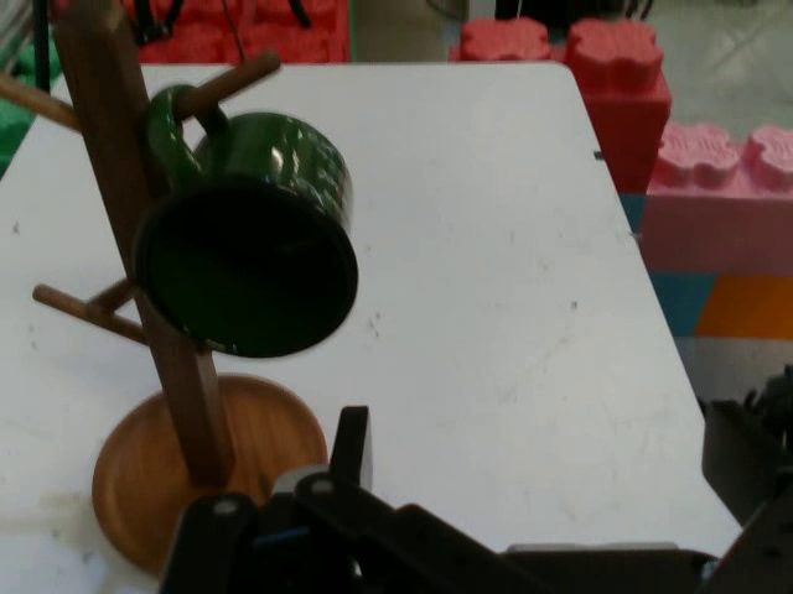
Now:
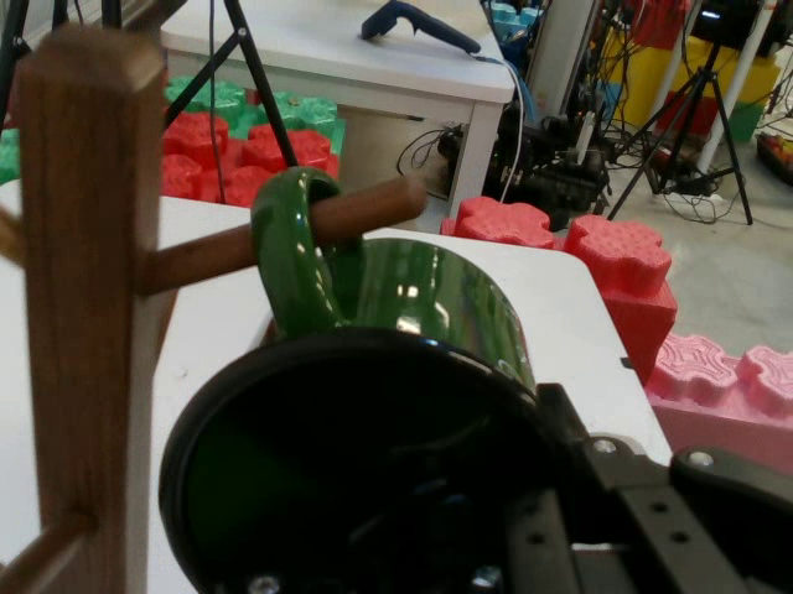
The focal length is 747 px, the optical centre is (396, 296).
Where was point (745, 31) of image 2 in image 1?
out of view
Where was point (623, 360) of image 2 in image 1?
[596, 154]
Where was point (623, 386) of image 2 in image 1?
[594, 177]
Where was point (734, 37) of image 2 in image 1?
out of view
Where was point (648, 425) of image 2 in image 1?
[613, 208]
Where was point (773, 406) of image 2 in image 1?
[776, 181]
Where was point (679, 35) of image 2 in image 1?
out of view
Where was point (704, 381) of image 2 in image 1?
[706, 166]
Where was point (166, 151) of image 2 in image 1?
[189, 21]
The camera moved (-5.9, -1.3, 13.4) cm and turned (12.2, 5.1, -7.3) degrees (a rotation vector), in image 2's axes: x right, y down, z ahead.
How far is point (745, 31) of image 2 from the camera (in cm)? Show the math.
Same point in image 1: out of view, so can't triangulate
Estimated depth ≈ 279.5 cm
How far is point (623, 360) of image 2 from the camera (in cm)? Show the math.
Same point in image 1: (596, 154)
Lens distortion: small
Corrected for the turn = (596, 154) rotated by (-12.2, -5.1, 7.3) degrees = (530, 337)
Parallax in x = 530 - 623 = -93 px
Pixels from centre = 530 - 396 = 134 px
Depth = (focal length × move right - pixels from centre × move ahead) / parallax = (747 × (-5.9) - 134 × 13.4) / (-93) = (-4407.3 - 1795.6) / (-93) = -6202.9 / (-93) = 66.7 cm
